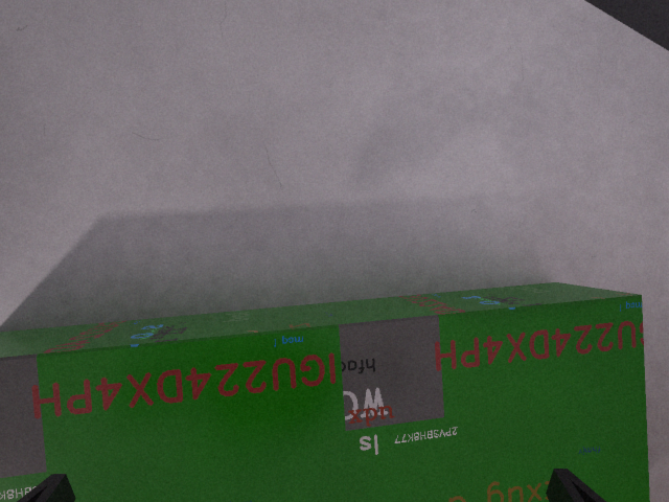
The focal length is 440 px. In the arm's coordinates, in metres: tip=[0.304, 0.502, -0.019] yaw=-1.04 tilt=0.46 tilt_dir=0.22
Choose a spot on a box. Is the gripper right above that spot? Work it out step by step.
Box: pixel (337, 401)
Going straight down, the gripper lands at: (296, 407)
Offset right in the picture ~ 0.014 m
Offset up in the picture ~ 0.001 m
Picture right, in the arm's axes = (cos(yaw), sin(yaw)) = (cos(-1.04), sin(-1.04)) = (0.506, -0.862)
Picture up, in the arm's axes = (-sin(yaw), cos(yaw)) = (0.862, 0.506)
Move = offset right * picture right + offset up * picture up = 0.014 * (0.506, -0.862) + 0.001 * (0.862, 0.506) = (0.008, -0.012) m
New position = tip + move = (0.304, 0.502) + (0.008, -0.012) = (0.312, 0.490) m
Distance to move = sqrt(0.008**2 + (-0.012)**2) = 0.014 m
Lined up (within 0.02 m)? 0.014 < 0.02, so yes
